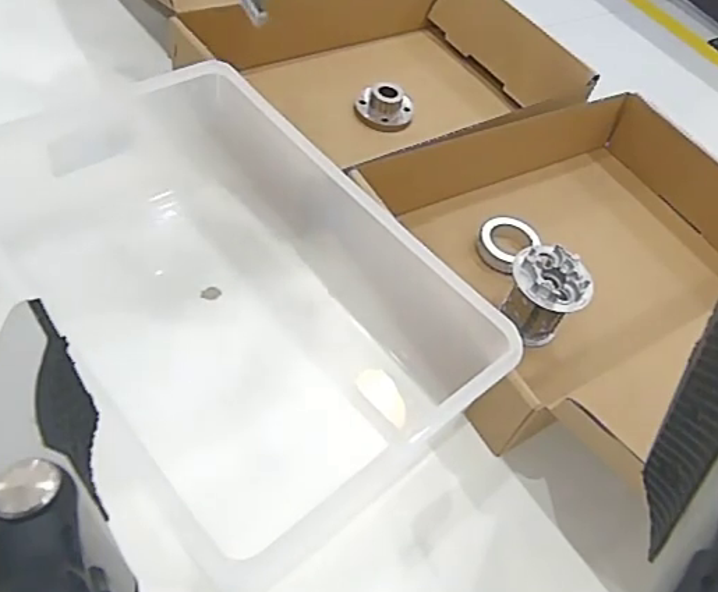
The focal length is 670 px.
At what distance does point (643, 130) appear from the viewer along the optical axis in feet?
1.97

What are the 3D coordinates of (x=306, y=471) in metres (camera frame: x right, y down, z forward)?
(-0.030, 0.101, 0.399)

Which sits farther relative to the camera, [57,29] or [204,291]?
[57,29]

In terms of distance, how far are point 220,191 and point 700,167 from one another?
411 millimetres

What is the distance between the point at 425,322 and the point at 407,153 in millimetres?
145

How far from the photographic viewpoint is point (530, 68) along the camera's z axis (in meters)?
0.63

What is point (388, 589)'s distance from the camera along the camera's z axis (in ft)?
1.20

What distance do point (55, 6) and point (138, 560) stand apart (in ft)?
1.57

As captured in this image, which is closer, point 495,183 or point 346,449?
point 346,449

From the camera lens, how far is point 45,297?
1.427 ft

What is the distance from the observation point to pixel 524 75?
633mm

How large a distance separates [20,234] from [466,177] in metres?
0.33

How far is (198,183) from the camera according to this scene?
508 mm

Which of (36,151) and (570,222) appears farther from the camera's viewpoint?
(570,222)

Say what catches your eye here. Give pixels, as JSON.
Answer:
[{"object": "clear bin", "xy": [384, 220]}]

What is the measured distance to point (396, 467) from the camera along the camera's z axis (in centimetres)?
33.7

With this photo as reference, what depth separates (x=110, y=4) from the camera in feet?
2.00

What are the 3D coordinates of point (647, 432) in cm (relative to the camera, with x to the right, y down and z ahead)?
(15.1, 7.5, 35.3)
